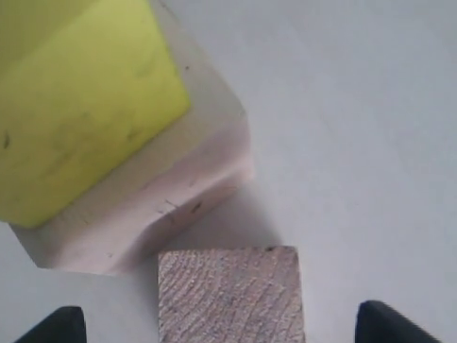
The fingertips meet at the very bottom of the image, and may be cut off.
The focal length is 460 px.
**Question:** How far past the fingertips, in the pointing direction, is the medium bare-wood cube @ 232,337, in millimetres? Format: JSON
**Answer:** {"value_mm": 29}

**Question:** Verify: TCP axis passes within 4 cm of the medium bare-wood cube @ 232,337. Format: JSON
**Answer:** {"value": true}

